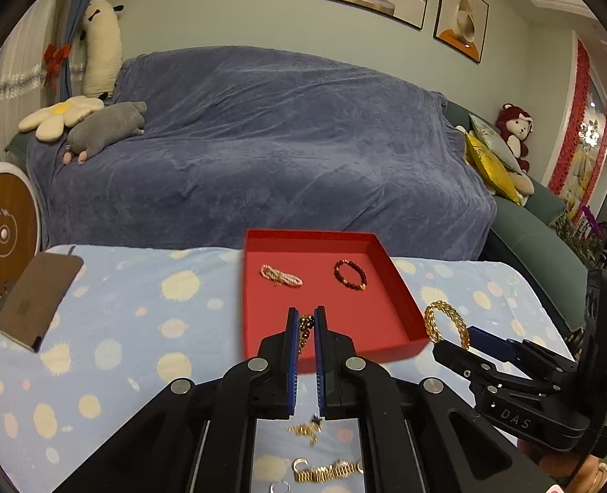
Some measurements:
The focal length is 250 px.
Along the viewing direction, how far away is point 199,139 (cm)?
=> approx. 95.5 cm
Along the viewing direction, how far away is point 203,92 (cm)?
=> approx. 100.5 cm
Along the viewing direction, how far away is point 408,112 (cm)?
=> approx. 123.2 cm
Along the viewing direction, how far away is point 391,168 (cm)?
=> approx. 99.0 cm
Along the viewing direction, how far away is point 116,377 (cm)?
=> approx. 21.0 cm
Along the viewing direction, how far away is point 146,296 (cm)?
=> approx. 31.9 cm
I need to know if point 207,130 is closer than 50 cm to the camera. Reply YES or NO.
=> NO
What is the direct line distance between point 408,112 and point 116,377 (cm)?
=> approx. 163.8 cm
